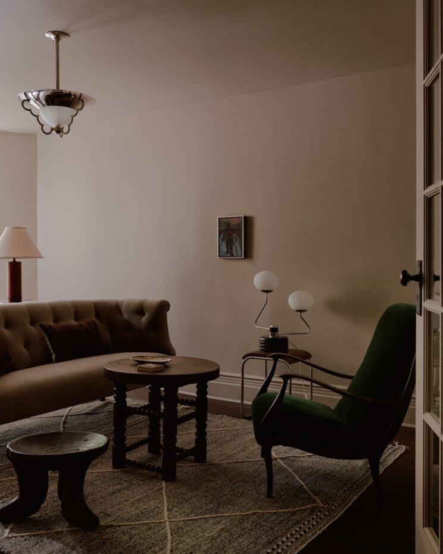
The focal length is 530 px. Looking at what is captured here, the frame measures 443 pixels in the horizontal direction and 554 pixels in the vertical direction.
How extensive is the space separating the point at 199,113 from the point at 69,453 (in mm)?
3531

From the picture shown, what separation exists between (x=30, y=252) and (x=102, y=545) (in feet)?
10.1

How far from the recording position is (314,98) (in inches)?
169

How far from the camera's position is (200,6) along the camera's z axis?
120 inches

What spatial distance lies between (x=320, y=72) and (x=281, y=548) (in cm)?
334

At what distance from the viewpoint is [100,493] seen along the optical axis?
2.61 meters

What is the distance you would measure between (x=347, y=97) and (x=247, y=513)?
10.3 ft

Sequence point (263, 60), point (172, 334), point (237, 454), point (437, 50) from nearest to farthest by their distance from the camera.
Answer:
point (437, 50) → point (237, 454) → point (263, 60) → point (172, 334)

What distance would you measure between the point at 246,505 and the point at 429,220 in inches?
63.3

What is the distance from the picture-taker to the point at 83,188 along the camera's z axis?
18.7 ft

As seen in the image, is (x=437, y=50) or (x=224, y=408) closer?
(x=437, y=50)

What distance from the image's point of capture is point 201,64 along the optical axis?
3.95 m

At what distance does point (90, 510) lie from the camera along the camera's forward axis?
229 centimetres

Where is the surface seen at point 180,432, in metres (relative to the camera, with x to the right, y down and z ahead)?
(-0.28, 1.07, 3.64)

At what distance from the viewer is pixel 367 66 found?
12.9 feet

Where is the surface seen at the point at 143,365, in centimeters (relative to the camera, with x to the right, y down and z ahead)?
(-44, 49, 295)

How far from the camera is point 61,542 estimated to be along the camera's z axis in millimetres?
2118

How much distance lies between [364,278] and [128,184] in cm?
256

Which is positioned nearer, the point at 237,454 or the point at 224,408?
the point at 237,454

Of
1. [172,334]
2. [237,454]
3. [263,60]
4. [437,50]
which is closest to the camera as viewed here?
[437,50]

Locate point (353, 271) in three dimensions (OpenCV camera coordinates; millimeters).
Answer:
(1029, -41, 4133)

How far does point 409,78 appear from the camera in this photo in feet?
12.7

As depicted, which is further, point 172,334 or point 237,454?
point 172,334
